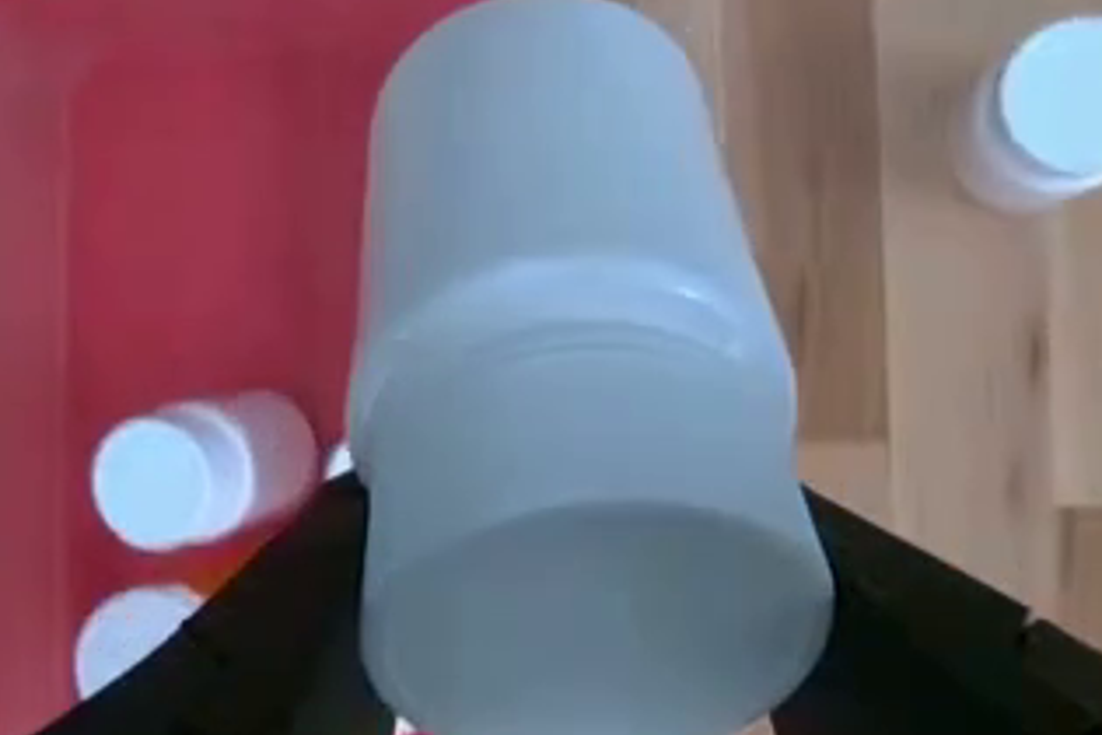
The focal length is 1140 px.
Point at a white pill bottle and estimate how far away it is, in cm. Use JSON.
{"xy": [596, 586], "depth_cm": 8.0}
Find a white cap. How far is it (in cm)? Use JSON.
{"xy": [131, 621], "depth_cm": 31.3}
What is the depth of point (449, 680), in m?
0.084
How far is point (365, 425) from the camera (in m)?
0.095
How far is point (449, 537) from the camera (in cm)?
7.7
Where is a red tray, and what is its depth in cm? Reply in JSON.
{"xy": [138, 96], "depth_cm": 38.8}
